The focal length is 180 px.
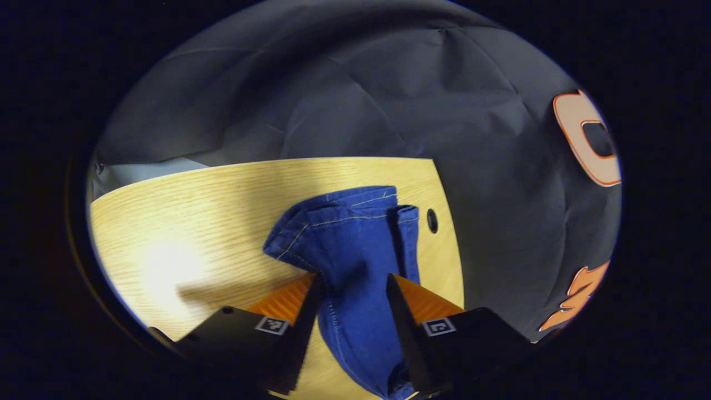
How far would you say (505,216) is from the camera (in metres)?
0.34

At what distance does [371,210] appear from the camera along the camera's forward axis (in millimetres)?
219

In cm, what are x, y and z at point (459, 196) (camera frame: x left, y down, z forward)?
(-29.3, -1.9, 43.5)

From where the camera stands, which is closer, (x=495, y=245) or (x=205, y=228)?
(x=205, y=228)

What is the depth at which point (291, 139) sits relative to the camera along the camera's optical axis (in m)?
0.50

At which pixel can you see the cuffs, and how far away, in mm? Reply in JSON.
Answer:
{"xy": [361, 203], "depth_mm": 211}

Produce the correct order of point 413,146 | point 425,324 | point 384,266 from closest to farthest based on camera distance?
point 425,324 → point 384,266 → point 413,146

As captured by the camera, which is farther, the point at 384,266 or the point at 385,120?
the point at 385,120

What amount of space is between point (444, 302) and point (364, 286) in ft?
0.35

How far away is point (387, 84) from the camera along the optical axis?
0.35 m

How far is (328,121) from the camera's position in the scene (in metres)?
0.46

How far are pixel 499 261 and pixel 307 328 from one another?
53.2cm

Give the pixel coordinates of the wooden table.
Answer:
(194, 222)

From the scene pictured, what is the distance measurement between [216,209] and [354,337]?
0.20 m

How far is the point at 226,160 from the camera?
22.39 inches

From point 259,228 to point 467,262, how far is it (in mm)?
560

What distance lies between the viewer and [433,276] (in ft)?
1.03

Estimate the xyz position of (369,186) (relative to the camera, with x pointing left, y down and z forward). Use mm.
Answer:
(-20, -24, 227)

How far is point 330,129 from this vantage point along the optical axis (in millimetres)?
474
